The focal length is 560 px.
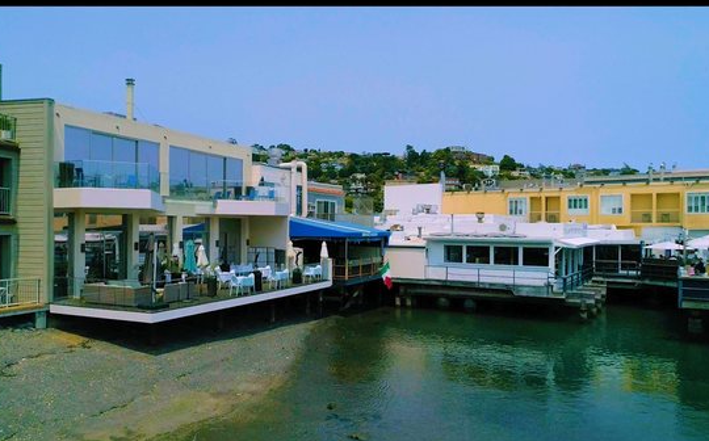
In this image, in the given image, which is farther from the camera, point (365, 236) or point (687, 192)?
point (687, 192)

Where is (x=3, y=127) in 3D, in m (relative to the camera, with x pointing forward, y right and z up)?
(19.17, -11.95, 3.15)

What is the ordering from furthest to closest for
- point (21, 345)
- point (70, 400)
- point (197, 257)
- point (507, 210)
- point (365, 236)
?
point (507, 210)
point (365, 236)
point (197, 257)
point (21, 345)
point (70, 400)

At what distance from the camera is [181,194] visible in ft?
81.1

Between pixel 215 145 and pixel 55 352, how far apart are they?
13.3 metres

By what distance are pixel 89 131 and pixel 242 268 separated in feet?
26.2

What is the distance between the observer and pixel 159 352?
60.5 feet

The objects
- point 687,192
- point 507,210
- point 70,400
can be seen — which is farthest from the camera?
point 507,210

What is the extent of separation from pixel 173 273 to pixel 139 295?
110 inches

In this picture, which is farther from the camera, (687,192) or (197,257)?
(687,192)

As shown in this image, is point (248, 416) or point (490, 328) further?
point (490, 328)

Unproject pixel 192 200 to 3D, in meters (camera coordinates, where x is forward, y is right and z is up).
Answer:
(25.21, -7.27, 0.91)

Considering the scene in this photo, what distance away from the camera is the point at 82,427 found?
41.0 feet

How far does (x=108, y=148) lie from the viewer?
21746mm

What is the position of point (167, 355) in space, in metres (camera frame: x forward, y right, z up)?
(18.33, -6.11, -4.40)

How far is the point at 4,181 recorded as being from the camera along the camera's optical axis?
19.4 m

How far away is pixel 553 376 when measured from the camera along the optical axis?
19049 millimetres

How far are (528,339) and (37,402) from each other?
19126mm

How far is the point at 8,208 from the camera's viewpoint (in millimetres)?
19306

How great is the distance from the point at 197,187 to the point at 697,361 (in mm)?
21654

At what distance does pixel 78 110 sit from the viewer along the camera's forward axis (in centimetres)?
2038

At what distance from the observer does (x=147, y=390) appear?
49.7 feet

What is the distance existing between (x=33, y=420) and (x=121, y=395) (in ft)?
7.62
